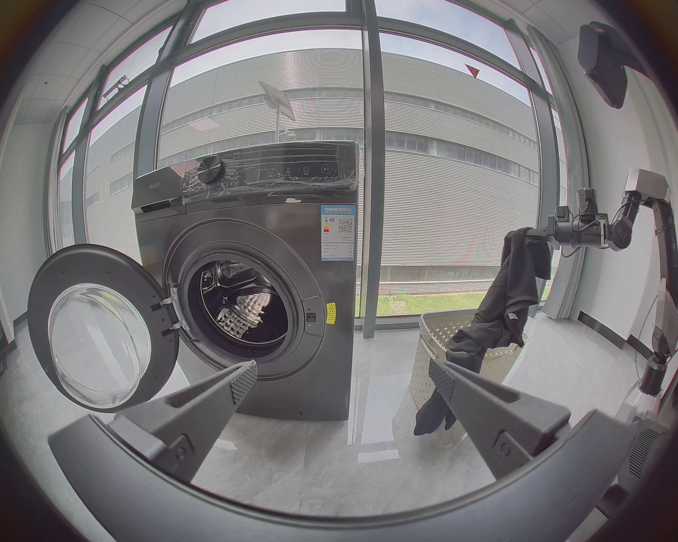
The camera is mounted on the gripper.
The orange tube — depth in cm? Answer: I'd need a view that shows the orange tube, and this one doesn't.
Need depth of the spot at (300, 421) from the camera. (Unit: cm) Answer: 54.7 cm.
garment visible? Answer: Yes.
